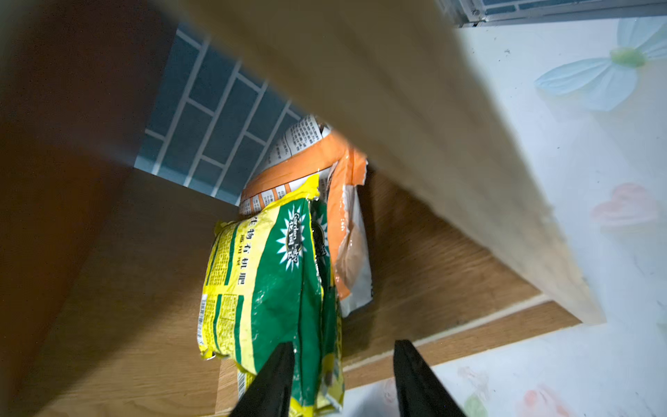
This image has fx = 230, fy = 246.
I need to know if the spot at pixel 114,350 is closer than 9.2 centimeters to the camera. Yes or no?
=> No
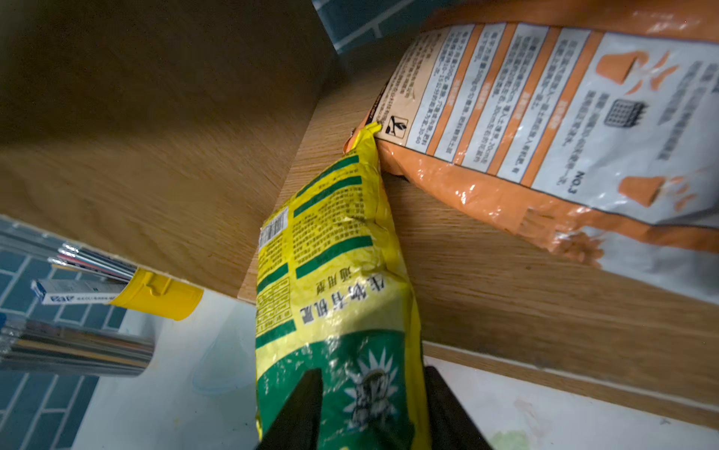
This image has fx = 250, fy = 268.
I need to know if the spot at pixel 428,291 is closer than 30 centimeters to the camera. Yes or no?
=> Yes
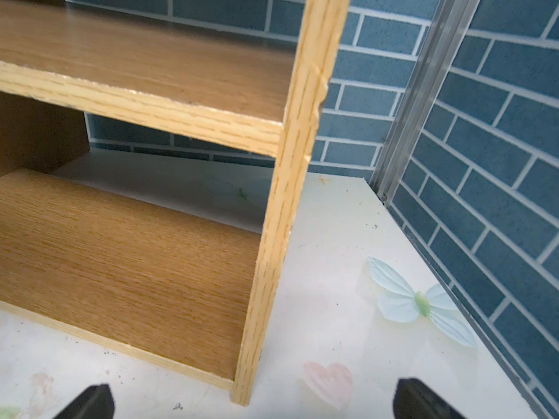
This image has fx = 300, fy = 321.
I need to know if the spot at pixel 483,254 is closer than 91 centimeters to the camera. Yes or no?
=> Yes
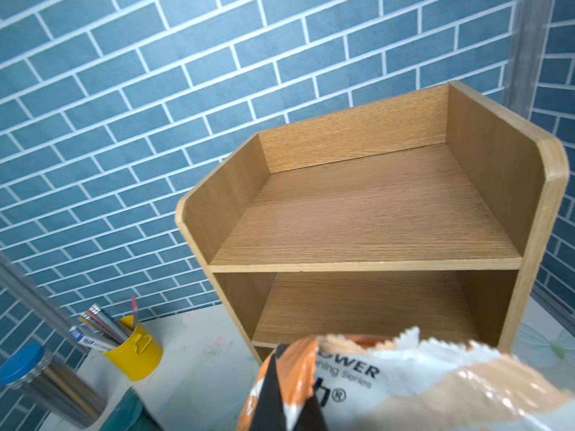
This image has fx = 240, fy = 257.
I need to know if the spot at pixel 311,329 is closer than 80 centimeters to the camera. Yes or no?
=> Yes
